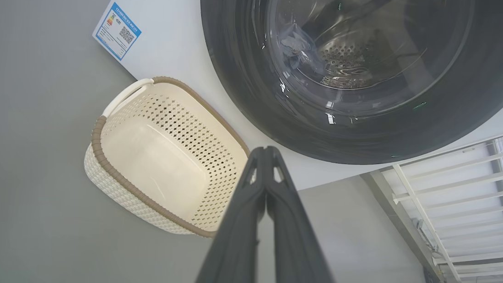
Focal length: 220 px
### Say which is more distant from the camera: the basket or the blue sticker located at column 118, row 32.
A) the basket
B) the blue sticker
A

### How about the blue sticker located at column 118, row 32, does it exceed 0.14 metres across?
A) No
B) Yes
A

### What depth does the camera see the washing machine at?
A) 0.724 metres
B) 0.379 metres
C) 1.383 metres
B

